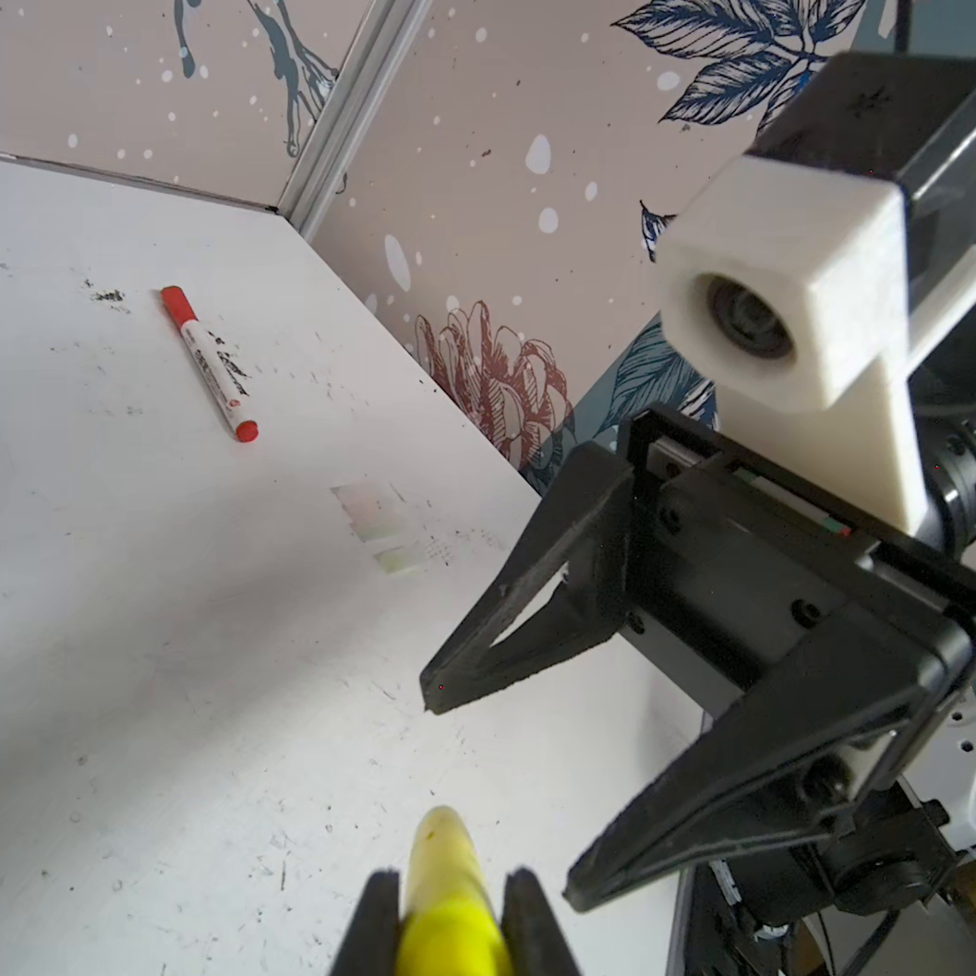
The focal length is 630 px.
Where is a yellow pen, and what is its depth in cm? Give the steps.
Position in the image: (454, 967)
Endpoints: (397, 957), (508, 957)
Size in the image = 508 - 397 = 111 px
Physical size ~ 1.3 cm
Depth = focal length * physical size / size in the image = 630 * 1.3 / 111 = 7.4 cm
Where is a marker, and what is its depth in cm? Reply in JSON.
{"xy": [221, 371], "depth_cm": 45.3}
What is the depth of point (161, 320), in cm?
47.3
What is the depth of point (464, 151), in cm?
69.9
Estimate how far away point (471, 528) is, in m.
0.565
